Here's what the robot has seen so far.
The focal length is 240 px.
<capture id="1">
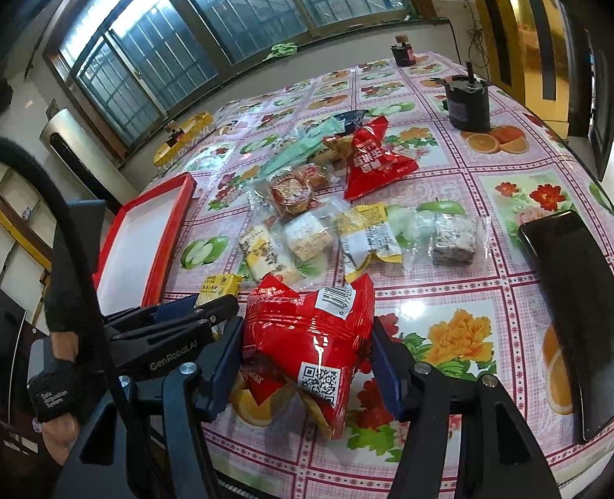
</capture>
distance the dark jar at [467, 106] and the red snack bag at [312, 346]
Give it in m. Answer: About 0.298 m.
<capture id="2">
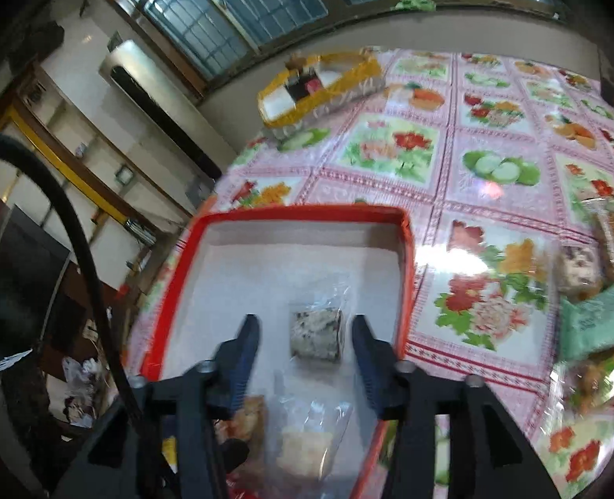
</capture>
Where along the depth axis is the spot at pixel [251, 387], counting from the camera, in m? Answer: About 0.156 m.
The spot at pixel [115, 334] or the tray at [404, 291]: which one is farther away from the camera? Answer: The spot at pixel [115, 334].
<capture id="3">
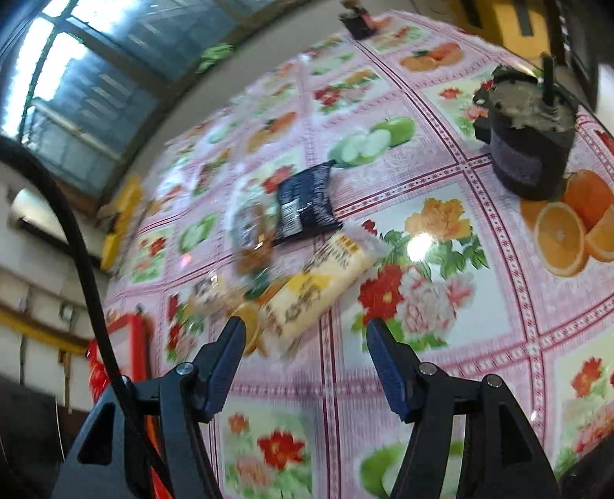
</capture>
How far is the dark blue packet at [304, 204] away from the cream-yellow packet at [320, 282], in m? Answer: About 0.067 m.
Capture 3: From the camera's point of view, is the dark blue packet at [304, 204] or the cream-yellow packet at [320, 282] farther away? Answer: The dark blue packet.
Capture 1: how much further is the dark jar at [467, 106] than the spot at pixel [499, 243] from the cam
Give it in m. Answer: About 0.061 m.
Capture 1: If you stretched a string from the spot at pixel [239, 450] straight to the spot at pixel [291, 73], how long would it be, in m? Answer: About 1.537 m.
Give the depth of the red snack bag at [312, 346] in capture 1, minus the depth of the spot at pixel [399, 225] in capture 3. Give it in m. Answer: -0.065 m.
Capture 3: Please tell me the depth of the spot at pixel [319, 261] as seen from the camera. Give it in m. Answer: About 0.156 m.
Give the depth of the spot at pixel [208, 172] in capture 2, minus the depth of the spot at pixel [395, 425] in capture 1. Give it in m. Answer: 1.669 m.
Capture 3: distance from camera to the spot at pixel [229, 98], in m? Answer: About 1.044 m.
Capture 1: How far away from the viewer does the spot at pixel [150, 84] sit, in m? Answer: About 1.263 m.
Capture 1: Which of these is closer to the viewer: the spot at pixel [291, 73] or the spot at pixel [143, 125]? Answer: The spot at pixel [291, 73].
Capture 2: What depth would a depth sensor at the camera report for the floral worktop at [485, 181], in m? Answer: About 0.174 m.
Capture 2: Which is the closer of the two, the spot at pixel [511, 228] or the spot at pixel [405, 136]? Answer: The spot at pixel [511, 228].
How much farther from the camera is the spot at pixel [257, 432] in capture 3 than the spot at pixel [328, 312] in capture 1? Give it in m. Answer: 0.046 m.
